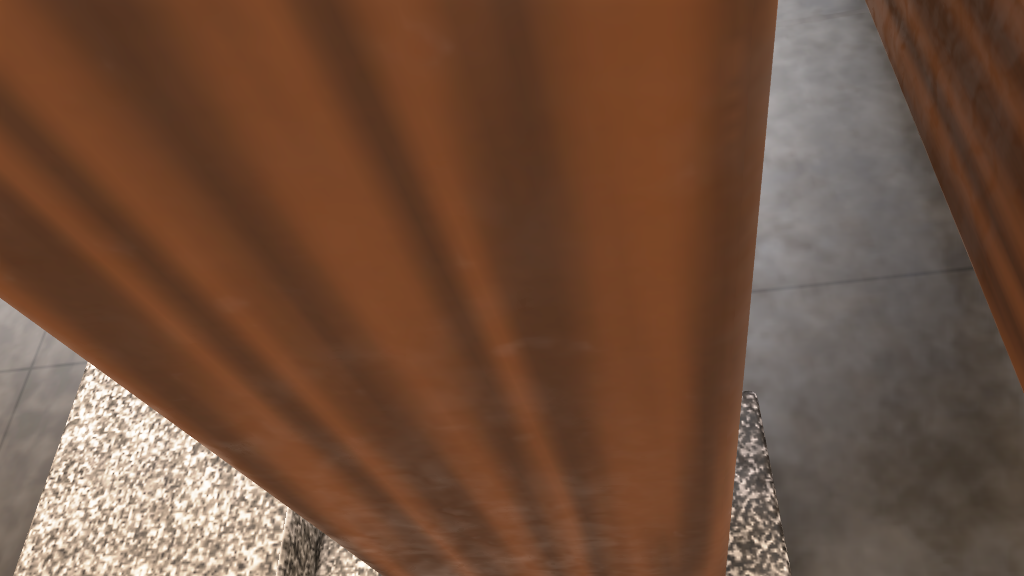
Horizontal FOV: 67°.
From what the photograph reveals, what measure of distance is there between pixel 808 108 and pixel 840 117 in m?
0.057

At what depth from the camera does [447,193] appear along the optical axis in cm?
24.5

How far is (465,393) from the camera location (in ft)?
1.193

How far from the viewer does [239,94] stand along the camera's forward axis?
0.694ft

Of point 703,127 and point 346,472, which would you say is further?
point 346,472

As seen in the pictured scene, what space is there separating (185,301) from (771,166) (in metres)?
1.183

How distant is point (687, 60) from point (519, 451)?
269 mm

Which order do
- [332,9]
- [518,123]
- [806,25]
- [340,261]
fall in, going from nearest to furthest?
[332,9]
[518,123]
[340,261]
[806,25]

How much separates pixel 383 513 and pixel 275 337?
23.1 centimetres

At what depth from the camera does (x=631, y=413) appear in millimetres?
382

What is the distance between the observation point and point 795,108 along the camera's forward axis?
1.375 metres

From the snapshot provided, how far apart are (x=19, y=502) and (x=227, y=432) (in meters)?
1.100

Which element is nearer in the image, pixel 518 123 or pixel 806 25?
pixel 518 123

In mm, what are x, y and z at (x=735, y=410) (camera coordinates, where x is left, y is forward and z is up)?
(-114, 395, -62)

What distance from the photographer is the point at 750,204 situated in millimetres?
259

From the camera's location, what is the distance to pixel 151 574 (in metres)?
0.939

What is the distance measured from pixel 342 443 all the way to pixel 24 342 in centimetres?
131.4

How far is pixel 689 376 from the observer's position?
0.349 meters

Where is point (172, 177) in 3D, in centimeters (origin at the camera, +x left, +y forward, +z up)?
(10.5, 23.9, 3.4)

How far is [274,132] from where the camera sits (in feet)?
0.733

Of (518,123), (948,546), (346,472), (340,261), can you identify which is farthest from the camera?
(948,546)

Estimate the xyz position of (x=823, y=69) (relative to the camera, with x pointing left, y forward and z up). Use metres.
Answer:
(-0.568, 1.413, 0.398)
